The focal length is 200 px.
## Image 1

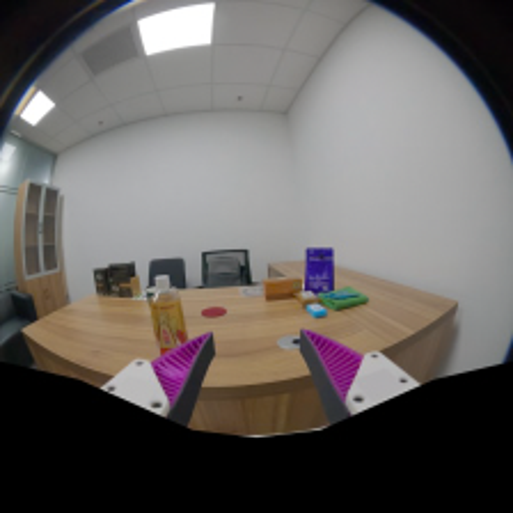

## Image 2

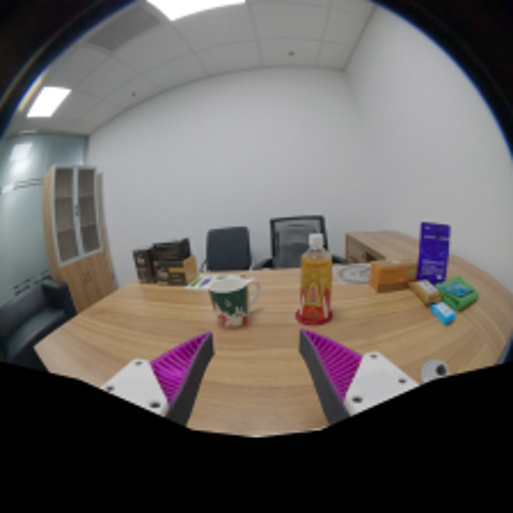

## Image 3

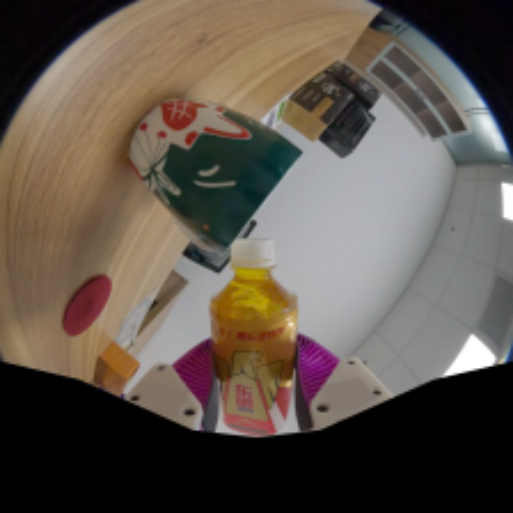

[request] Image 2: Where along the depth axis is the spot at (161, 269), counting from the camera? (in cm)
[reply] Somewhere near 68.1 cm.
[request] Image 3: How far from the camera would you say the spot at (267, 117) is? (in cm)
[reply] The spot at (267, 117) sits about 30.7 cm away.
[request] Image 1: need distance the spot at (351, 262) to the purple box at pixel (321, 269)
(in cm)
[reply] Roughly 64.2 cm.
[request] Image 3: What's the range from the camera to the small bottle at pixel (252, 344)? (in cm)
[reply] It's roughly 9.9 cm from the lens.
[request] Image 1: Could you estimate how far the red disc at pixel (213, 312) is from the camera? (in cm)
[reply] Close to 64.4 cm.
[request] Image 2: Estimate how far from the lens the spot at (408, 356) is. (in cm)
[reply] 23.5 cm from the camera.
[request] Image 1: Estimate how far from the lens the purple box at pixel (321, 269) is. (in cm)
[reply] Somewhere near 79.3 cm.
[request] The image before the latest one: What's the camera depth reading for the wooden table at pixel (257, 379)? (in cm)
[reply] About 26.7 cm from the camera.
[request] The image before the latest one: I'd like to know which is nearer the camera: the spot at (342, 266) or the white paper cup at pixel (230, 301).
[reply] Closer: the white paper cup at pixel (230, 301)
